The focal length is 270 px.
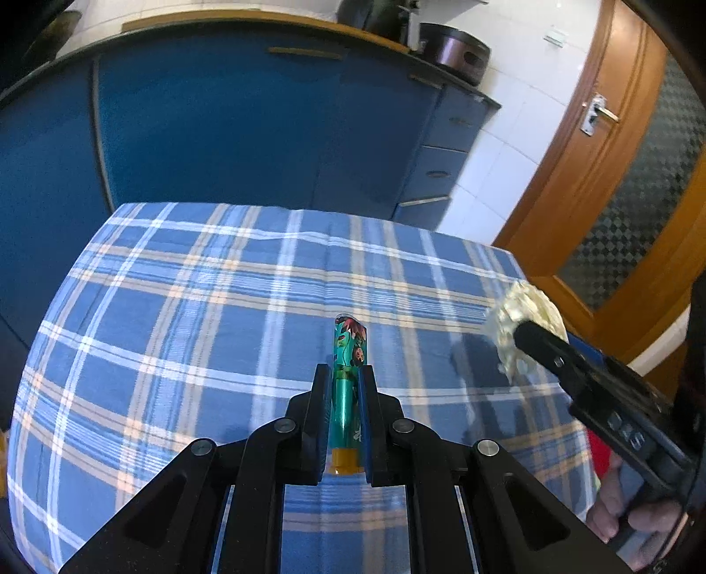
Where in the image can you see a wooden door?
(617, 185)

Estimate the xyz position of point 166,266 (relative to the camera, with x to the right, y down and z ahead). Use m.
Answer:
(-0.160, -0.031, 0.203)

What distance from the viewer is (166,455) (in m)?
0.12

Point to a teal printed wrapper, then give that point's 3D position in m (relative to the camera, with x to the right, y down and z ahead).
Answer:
[346,375], at (0.000, 0.032, 0.117)

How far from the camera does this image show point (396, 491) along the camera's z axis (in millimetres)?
138

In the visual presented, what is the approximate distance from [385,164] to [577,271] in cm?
83.1

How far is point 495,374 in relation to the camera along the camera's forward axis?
21.0cm

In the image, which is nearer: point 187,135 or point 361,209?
point 187,135

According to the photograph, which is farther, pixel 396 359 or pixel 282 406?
pixel 396 359

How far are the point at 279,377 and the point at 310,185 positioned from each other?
56.2 cm

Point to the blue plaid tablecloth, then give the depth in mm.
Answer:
(198, 335), 173 mm

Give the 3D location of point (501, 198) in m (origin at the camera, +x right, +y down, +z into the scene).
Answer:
(0.658, -0.441, 0.963)

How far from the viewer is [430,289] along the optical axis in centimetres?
25.7

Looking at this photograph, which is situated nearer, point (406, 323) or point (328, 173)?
point (406, 323)

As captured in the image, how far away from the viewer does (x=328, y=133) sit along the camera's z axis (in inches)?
20.66

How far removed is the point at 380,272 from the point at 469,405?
0.469ft

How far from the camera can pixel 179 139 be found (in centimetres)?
33.4

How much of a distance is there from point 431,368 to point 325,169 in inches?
22.25

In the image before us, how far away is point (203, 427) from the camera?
137 millimetres

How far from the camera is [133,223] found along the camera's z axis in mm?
226
